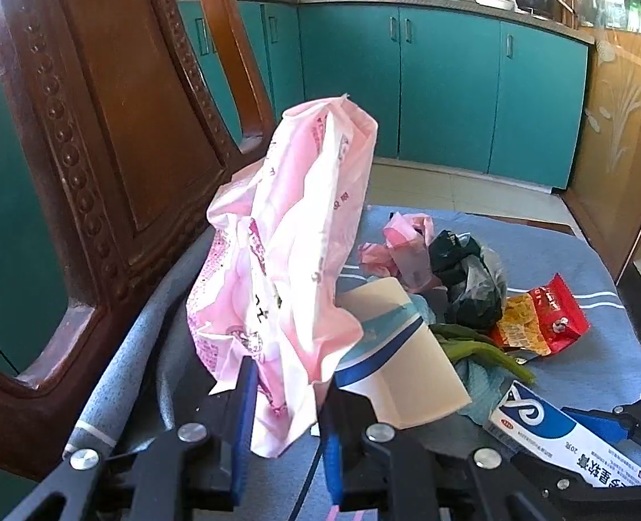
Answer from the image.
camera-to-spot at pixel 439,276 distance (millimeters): 252
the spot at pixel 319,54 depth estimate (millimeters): 1323
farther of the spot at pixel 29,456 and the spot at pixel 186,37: spot at pixel 186,37
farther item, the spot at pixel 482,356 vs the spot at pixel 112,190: spot at pixel 482,356
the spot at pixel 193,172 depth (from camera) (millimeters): 253
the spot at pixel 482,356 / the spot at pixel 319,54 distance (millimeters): 1457
